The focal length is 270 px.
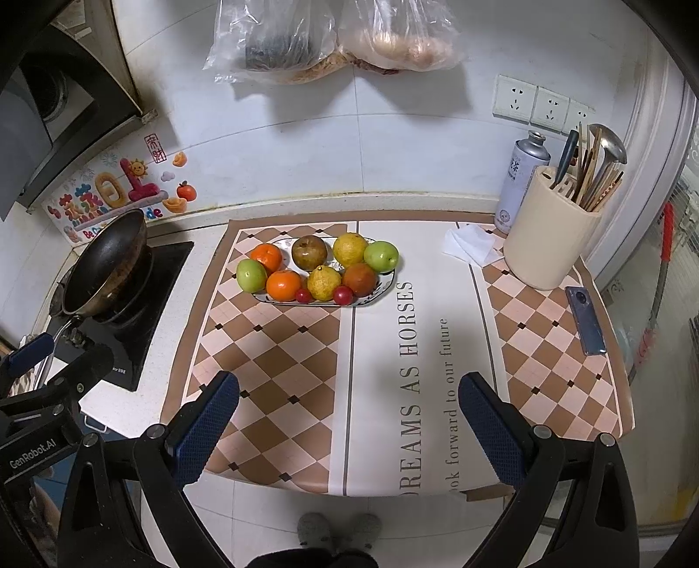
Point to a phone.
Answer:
(586, 319)

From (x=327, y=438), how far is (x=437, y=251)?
0.401 metres

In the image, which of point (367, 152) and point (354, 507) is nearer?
point (367, 152)

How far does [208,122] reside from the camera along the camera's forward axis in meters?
0.416

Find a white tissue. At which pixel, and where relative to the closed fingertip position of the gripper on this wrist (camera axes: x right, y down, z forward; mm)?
[469, 244], offset (244, -142, 369)

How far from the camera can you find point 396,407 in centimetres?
36.0

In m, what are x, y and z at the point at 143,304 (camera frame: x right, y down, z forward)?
(-0.480, 0.019, 0.499)

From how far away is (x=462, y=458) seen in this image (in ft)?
0.995

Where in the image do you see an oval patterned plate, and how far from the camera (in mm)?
[385, 286], 451 mm

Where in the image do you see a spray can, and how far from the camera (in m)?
[521,179], 0.416 m

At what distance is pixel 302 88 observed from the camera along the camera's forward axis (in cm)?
37.6

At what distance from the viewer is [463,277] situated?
0.479 m

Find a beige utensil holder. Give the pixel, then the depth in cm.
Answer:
(546, 231), 35.7 cm

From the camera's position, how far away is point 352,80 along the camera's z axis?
36.2cm

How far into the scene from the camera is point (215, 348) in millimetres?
439

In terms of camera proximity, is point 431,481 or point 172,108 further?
point 172,108

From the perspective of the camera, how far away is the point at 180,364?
1.389 feet

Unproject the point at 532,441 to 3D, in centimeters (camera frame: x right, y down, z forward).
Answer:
(5.9, 4.6, 6.1)

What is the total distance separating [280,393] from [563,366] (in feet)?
1.589

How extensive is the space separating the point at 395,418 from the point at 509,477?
12.24 inches

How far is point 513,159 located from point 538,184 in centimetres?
11.9

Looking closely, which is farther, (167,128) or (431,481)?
(167,128)
